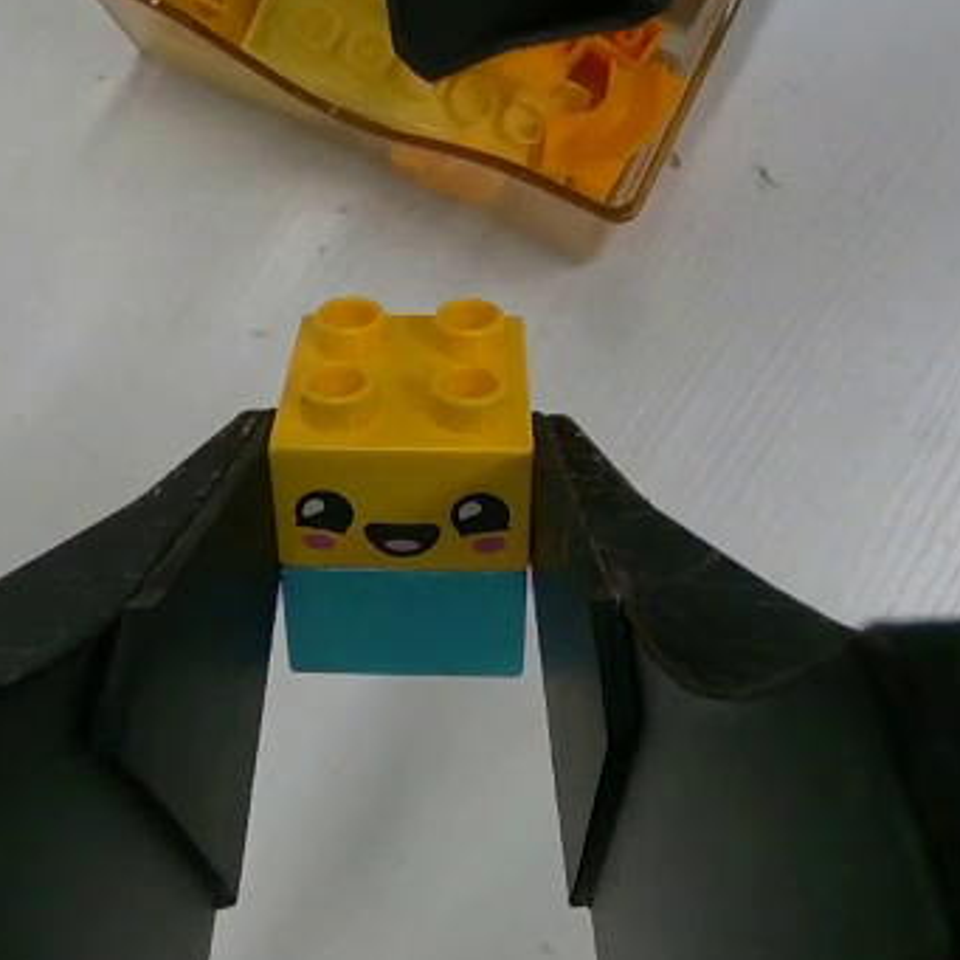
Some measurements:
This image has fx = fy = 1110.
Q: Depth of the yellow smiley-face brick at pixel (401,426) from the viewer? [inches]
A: 5.2
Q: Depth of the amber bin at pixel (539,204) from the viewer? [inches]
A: 12.7
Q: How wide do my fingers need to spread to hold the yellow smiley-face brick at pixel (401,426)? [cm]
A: 3.1
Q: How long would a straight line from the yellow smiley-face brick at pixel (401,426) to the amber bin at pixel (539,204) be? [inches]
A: 7.8
